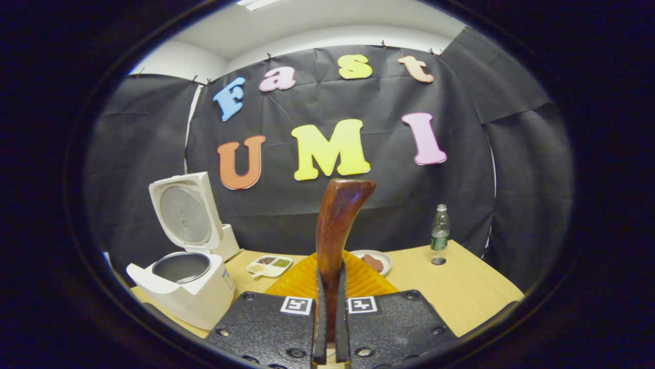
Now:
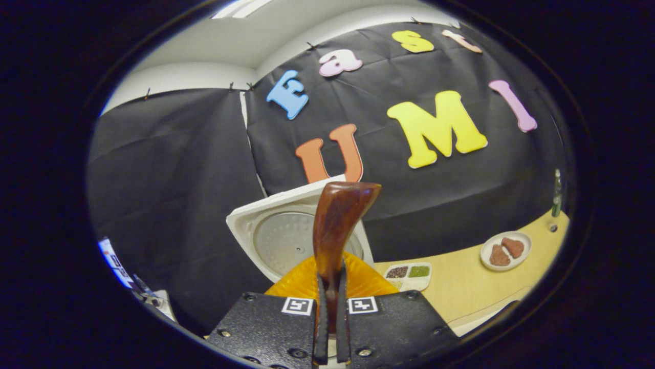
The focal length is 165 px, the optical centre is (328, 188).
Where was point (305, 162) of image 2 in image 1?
[222, 159]
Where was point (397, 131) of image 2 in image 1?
[294, 148]
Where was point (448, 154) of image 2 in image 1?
[328, 173]
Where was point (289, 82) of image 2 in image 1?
[235, 88]
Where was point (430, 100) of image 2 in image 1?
[332, 126]
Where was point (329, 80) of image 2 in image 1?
[263, 94]
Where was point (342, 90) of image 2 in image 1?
[267, 106]
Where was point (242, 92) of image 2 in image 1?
[201, 86]
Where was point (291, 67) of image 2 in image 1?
[243, 75]
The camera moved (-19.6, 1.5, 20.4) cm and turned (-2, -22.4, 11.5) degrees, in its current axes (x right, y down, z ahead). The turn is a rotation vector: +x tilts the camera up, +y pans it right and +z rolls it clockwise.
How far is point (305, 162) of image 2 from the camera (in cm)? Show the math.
Same point in image 1: (222, 159)
Lens distortion: too large to triangulate
Estimated depth ≈ 78.5 cm
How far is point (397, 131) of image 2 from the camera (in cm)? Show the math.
Same point in image 1: (294, 148)
Lens distortion: too large to triangulate
Estimated depth ≈ 60.5 cm
